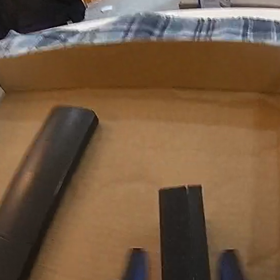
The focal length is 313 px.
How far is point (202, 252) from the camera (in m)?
0.11
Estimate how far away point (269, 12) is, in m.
0.25
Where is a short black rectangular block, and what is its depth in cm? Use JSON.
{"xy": [186, 271], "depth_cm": 11.0}
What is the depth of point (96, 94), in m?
0.21
